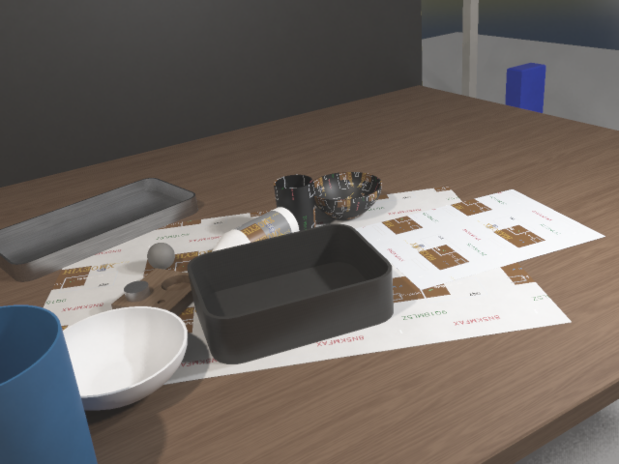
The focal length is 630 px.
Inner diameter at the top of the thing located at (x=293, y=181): 5.5 centimetres
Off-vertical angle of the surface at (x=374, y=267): 0 degrees
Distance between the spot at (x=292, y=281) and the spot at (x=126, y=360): 24.2 centimetres
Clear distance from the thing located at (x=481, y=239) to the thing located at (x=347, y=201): 2.4 centimetres
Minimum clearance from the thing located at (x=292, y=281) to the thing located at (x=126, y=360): 2.2 centimetres
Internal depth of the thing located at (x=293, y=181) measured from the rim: 8.1 centimetres
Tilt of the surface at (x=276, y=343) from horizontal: 90 degrees
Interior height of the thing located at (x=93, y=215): 2.6 centimetres
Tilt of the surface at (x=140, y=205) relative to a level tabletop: 0 degrees
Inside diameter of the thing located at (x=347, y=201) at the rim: 12.0 centimetres
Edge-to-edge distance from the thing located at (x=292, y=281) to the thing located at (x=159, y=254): 9.8 centimetres
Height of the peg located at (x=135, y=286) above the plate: 1.3 centimetres
